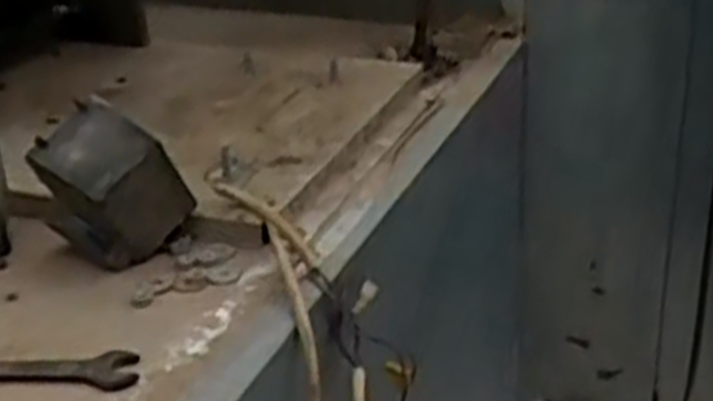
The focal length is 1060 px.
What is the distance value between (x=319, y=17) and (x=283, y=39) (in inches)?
1.45

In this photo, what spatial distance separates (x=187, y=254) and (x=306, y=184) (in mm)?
92

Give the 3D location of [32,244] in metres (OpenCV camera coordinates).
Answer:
(-0.178, 0.024, 0.594)

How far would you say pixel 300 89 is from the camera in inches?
29.85

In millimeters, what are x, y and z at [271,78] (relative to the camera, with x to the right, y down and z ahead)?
(-62, -89, 776)

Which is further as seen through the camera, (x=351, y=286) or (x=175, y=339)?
(x=351, y=286)

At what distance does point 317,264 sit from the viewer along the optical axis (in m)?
0.57

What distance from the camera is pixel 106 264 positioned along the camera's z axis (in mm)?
568

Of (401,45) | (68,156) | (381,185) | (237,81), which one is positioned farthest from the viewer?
(401,45)

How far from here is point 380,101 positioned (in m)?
0.74

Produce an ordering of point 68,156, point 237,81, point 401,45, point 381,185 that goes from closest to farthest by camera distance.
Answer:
point 68,156
point 381,185
point 237,81
point 401,45

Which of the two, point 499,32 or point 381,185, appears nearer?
point 381,185

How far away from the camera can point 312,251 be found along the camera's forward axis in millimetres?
575

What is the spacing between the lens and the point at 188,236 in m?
0.59

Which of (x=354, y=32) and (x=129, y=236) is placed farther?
(x=354, y=32)

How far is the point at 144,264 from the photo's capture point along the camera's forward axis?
1.861ft

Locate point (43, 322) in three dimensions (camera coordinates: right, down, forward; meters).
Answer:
(-0.152, 0.059, 0.524)

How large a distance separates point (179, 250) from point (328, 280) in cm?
8.6

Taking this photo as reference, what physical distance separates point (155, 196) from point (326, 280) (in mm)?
100

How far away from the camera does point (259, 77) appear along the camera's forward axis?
0.78 m

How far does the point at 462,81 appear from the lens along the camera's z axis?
81.5cm

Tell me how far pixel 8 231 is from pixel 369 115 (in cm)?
24.7

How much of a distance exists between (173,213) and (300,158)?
0.11 metres
